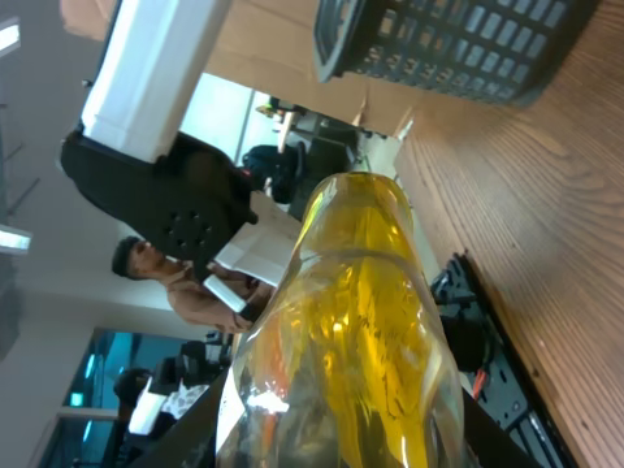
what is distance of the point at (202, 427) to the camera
approximately 70 millimeters
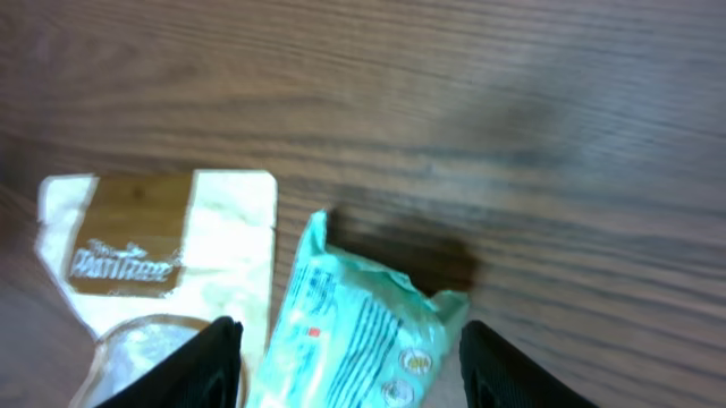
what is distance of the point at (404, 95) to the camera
approximately 158 millimeters
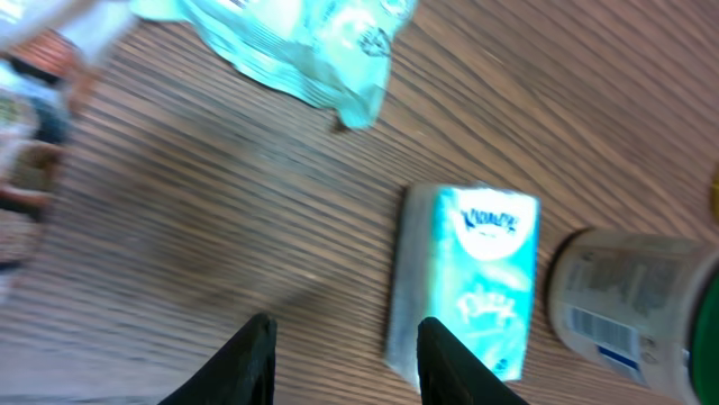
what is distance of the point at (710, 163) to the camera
approximately 232 millimeters
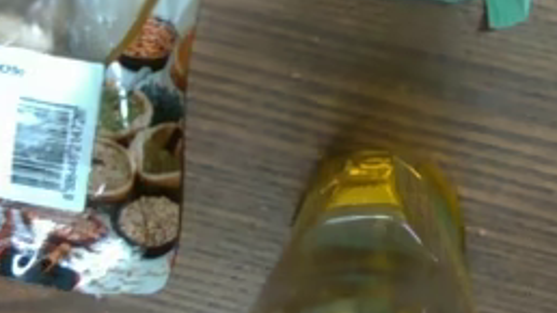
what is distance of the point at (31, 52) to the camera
approximately 167 millimeters
